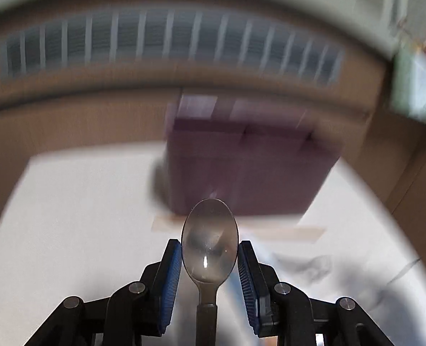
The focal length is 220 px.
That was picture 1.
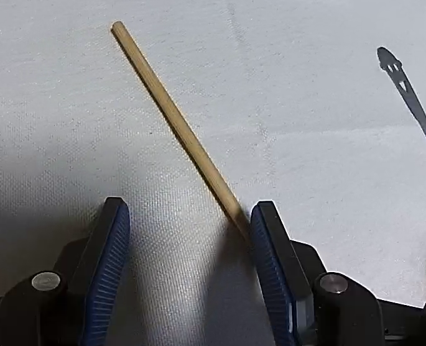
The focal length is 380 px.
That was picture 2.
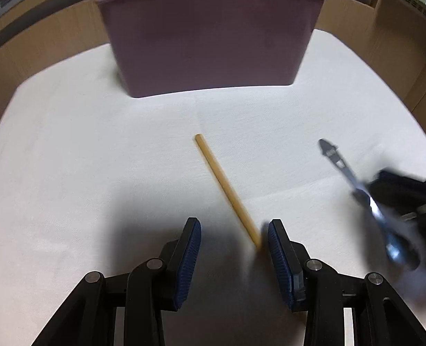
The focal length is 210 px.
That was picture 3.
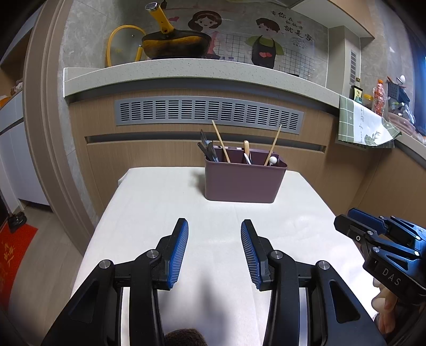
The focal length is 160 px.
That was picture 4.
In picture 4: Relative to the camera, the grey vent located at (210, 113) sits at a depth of 44.0 centimeters.
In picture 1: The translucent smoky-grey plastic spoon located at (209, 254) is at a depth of 11.9 centimeters.
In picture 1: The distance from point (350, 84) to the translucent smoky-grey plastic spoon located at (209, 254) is 44.7 centimeters.
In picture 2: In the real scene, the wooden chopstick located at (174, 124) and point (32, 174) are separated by 5.7 centimeters, point to point.
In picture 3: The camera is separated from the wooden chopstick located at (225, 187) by 14.3 centimeters.
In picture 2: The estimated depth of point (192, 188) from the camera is 14.0 centimeters.
